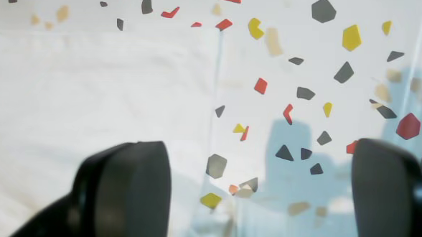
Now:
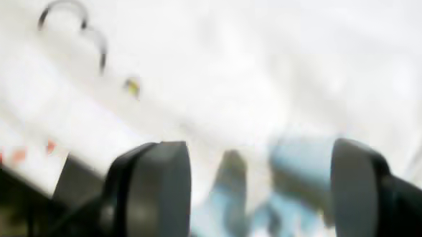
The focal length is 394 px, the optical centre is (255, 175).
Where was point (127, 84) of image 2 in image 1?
out of view
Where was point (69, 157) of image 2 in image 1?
out of view
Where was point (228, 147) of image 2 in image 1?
out of view
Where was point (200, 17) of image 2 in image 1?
out of view
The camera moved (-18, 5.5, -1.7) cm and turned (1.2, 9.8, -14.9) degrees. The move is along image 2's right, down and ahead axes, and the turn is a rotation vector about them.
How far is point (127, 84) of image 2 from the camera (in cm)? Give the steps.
Match in image 1: out of view, so can't triangulate
Depth ≈ 21.6 cm
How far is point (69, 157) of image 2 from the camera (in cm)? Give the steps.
Match in image 1: out of view, so can't triangulate
Depth ≈ 24.3 cm
